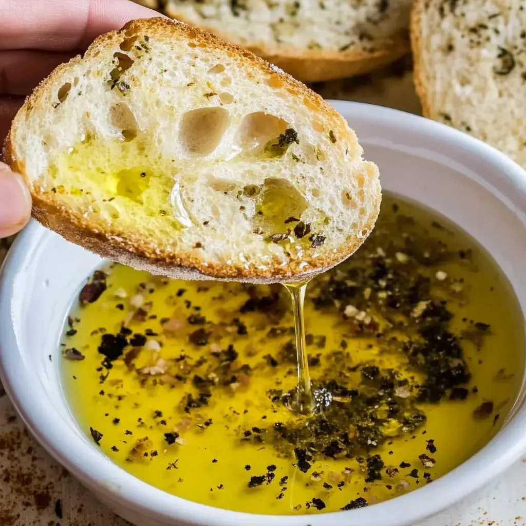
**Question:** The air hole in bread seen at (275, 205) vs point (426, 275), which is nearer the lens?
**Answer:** air hole in bread seen at (275, 205)

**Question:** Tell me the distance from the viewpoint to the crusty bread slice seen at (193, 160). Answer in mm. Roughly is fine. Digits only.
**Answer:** 236

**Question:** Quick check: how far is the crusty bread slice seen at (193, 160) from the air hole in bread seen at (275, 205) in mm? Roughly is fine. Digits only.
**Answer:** 20

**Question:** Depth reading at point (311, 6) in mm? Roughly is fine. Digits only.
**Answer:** 332

